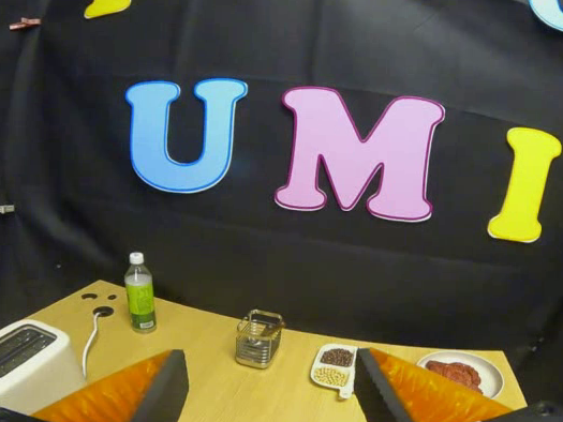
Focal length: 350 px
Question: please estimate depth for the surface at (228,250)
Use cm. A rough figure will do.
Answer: 86 cm

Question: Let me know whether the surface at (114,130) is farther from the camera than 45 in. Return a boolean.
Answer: False

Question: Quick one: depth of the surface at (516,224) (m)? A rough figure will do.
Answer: 0.69 m

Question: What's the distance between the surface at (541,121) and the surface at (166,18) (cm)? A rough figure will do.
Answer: 98 cm

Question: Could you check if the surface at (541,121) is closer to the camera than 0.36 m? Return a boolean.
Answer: False

